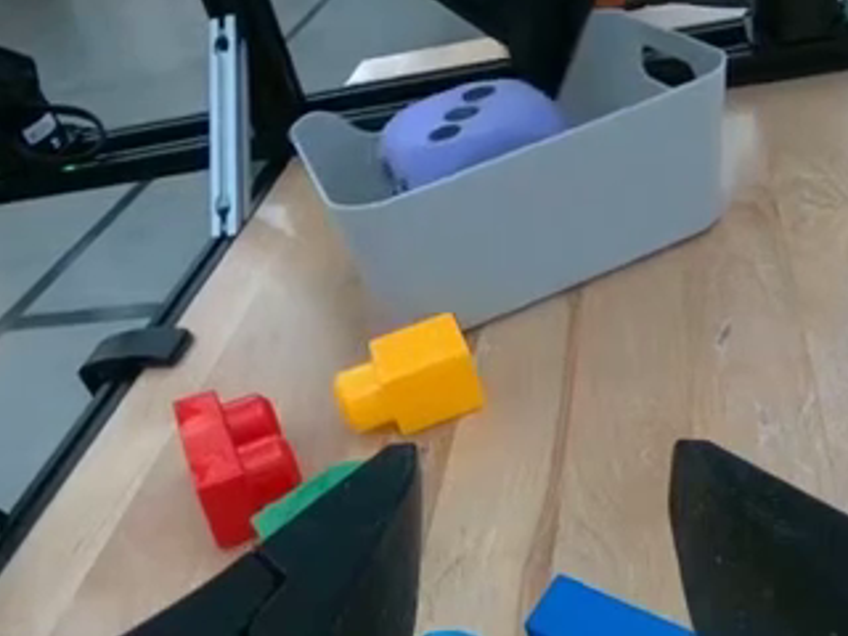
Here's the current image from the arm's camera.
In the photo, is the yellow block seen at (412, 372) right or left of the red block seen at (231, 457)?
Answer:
right
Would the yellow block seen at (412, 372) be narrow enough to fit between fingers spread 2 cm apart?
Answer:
no
